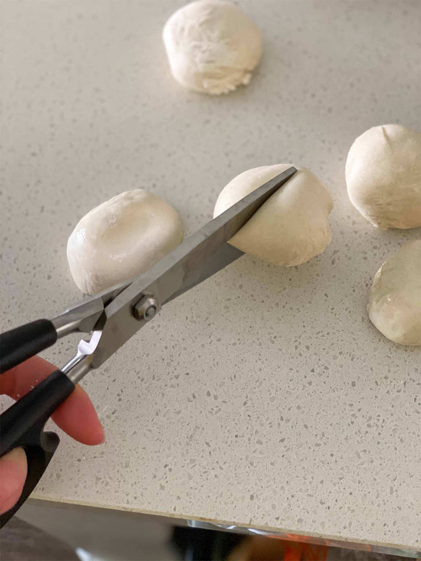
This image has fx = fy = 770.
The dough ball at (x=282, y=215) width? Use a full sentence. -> The physical width of the dough ball at (x=282, y=215) comes out to 5.6cm.
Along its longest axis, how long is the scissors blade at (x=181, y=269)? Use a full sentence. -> Judging from the image, the scissors blade at (x=181, y=269) is about 12.4cm long.
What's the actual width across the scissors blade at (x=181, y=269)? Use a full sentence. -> Measured across, the scissors blade at (x=181, y=269) comes to 1.8cm.
